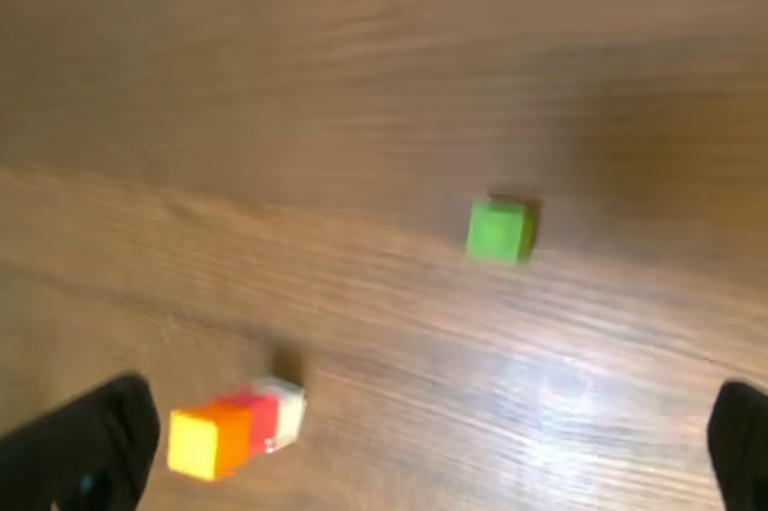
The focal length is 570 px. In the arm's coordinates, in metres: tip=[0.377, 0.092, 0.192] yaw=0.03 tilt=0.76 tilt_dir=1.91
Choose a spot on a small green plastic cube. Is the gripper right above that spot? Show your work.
Small green plastic cube: pixel (503, 222)
Spot straight below the gripper: (578, 335)
Offset right in the image ~ -0.037 m
Offset up in the image ~ 0.061 m
Image right, in the arm's axes = (cos(yaw), sin(yaw)) = (cos(0.03), sin(0.03)) = (1.000, 0.030)
Image up, in the arm's axes = (-sin(yaw), cos(yaw)) = (-0.030, 1.000)
Move = offset right * image right + offset up * image up = -0.037 * (1.000, 0.030) + 0.061 * (-0.030, 1.000) = (-0.039, 0.060) m
Goal = tip + move = (0.377, 0.092) + (-0.039, 0.060) = (0.338, 0.152) m
Length of the move = sqrt((-0.039)**2 + 0.060**2) = 0.072 m
Lined up (within 0.02 m)? 0.072 >= 0.02, so no
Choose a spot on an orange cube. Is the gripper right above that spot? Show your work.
Orange cube: pixel (210, 428)
Spot straight below the gripper: (578, 335)
Offset right in the image ~ -0.165 m
Offset up in the image ~ -0.044 m
Image right, in the arm's axes = (cos(yaw), sin(yaw)) = (cos(0.03), sin(0.03)) = (1.000, 0.030)
Image up, in the arm's axes = (-sin(yaw), cos(yaw)) = (-0.030, 1.000)
Move = offset right * image right + offset up * image up = -0.165 * (1.000, 0.030) + (-0.044) * (-0.030, 1.000) = (-0.164, -0.049) m
Goal = tip + move = (0.377, 0.092) + (-0.164, -0.049) = (0.213, 0.043) m
Length of the move = sqrt((-0.164)**2 + (-0.049)**2) = 0.171 m
Lined up (within 0.02 m)? 0.171 >= 0.02, so no
